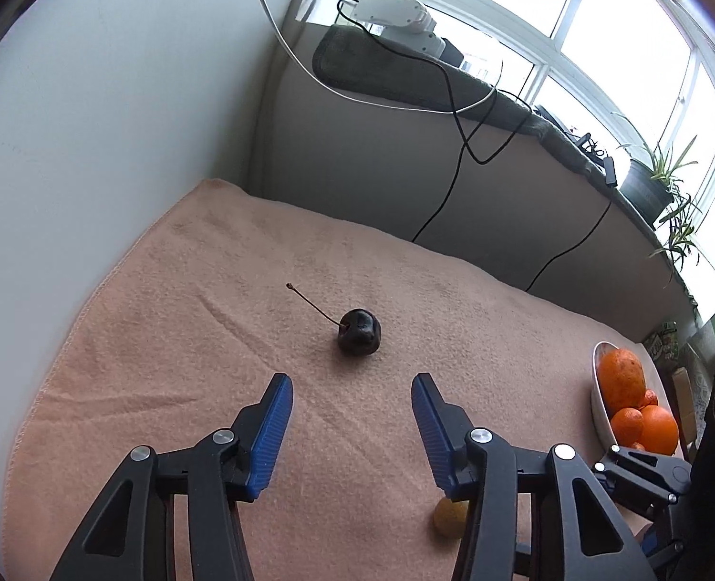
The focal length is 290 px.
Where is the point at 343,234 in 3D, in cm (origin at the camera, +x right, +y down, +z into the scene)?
(-1.2, -4.9, 25.5)

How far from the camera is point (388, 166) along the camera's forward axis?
36.2 cm

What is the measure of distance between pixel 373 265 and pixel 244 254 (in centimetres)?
10.2

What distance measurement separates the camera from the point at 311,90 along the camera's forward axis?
303mm

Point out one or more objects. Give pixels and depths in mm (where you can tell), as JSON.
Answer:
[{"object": "pink cloth", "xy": [176, 340], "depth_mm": 136}, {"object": "dark cherry", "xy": [359, 331], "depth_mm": 163}, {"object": "potted plant", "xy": [648, 187]}, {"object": "brown fruit", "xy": [449, 515], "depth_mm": 103}]

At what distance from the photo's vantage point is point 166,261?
166 millimetres

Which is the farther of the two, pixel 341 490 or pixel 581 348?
pixel 581 348

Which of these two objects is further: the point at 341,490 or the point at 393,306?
the point at 393,306

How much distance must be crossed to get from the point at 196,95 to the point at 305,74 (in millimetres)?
181

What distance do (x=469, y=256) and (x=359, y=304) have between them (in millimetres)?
302

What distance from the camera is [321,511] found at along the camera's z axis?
0.338 ft

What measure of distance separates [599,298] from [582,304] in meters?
0.053

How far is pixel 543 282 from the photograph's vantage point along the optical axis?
0.464 m

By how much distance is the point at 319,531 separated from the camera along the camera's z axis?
0.096 metres

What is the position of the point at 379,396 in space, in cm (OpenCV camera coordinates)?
(1.3, 6.0, 15.8)

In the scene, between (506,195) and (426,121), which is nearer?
(426,121)

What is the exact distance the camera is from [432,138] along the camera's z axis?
332 mm

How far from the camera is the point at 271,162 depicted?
1.226 feet
